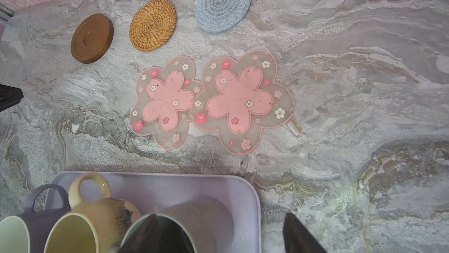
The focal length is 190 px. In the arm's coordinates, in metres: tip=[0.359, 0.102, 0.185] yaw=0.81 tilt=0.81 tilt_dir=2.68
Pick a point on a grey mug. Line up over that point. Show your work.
Grey mug: at (16, 241)
Spot straight below the gripper: (255, 196)
Gap right in the image ≈ -0.335 m
Gap up in the image ≈ -0.060 m
Image right, in the arm's axes = (cos(yaw), sin(yaw)) = (cos(0.81), sin(0.81)) = (0.689, 0.724)
Image up, in the arm's axes = (-sin(yaw), cos(yaw)) = (-0.724, 0.689)
Move = gap right × image right + gap up × image up = -0.335 × (0.689, 0.724) + (-0.060) × (-0.724, 0.689) = (-0.187, -0.284) m
Goal = tip + move = (0.359, 0.102) + (-0.187, -0.284) = (0.172, -0.182) m
Distance to move = √((-0.187)² + (-0.284)²) = 0.340 m
Lined up to begin with (within 0.02 m)? 0.340 ≥ 0.02, so no
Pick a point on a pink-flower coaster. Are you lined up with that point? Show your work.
Pink-flower coaster: at (243, 103)
Spot straight below the gripper: (255, 196)
Gap right in the image ≈ -0.012 m
Gap up in the image ≈ 0.121 m
Image right, in the arm's axes = (cos(yaw), sin(yaw)) = (cos(0.81), sin(0.81)) = (0.689, 0.724)
Image up, in the arm's axes = (-sin(yaw), cos(yaw)) = (-0.724, 0.689)
Move = gap right × image right + gap up × image up = -0.012 × (0.689, 0.724) + 0.121 × (-0.724, 0.689) = (-0.096, 0.075) m
Goal = tip + move = (0.359, 0.102) + (-0.096, 0.075) = (0.263, 0.177) m
Distance to move = √((-0.096)² + 0.075²) = 0.122 m
Lined up (within 0.02 m)? 0.122 ≥ 0.02, so no
